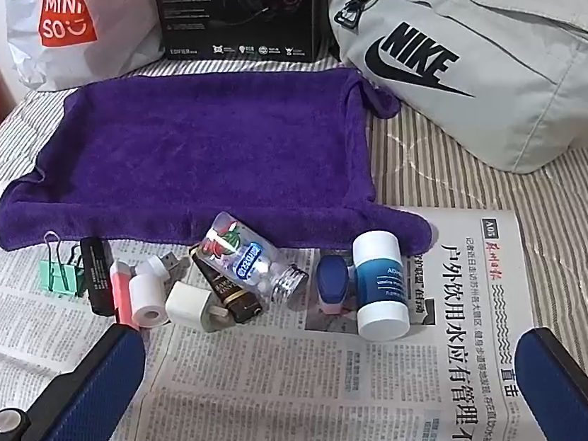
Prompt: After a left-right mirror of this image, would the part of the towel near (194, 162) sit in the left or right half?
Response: right

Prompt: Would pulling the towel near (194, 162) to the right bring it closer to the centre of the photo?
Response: yes

